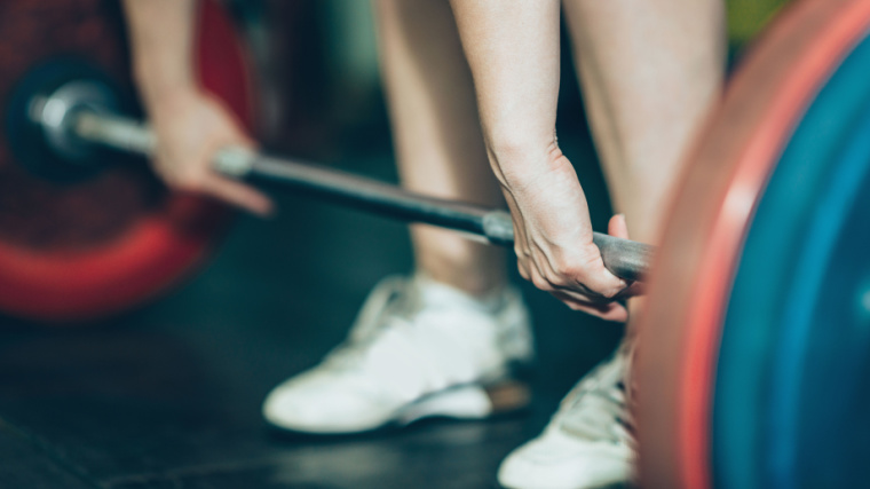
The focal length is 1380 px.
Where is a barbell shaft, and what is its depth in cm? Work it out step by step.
Location: (355, 189)
Edge pixels: (71, 125), (648, 262)
Size in pixels = √((648 - 71)² + (262 - 125)²) = 593 px
Physical size ≈ 85.0 cm
Distance from the camera = focal length × physical size / size in pixels = 1380 × 85.0 / 593 = 197.8 cm
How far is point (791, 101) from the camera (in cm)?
130.3
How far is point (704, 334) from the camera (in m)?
1.293
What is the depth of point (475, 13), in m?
1.556
